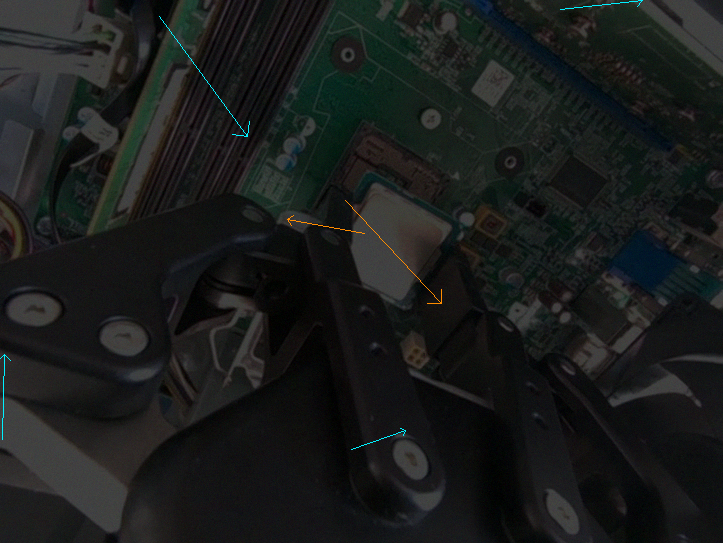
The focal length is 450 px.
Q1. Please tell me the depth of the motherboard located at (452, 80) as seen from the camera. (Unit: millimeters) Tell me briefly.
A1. I'd say 166 millimetres.

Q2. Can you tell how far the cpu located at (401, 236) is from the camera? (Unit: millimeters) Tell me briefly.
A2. Estimated at 148 millimetres.

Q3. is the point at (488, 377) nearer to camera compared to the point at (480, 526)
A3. no

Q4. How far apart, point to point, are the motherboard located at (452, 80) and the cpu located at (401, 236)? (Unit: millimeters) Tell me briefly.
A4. Roughly 65 millimetres in a straight line.

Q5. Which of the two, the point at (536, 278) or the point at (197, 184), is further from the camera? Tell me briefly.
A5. I'd go with the point at (536, 278).

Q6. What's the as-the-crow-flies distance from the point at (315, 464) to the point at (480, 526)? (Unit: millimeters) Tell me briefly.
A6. About 27 millimetres.

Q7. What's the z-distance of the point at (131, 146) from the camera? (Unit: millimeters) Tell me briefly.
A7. The depth is 140 millimetres.

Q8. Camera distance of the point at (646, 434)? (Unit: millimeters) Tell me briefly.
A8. Close to 139 millimetres.

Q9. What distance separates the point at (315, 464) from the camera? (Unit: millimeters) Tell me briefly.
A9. Looks like 62 millimetres.

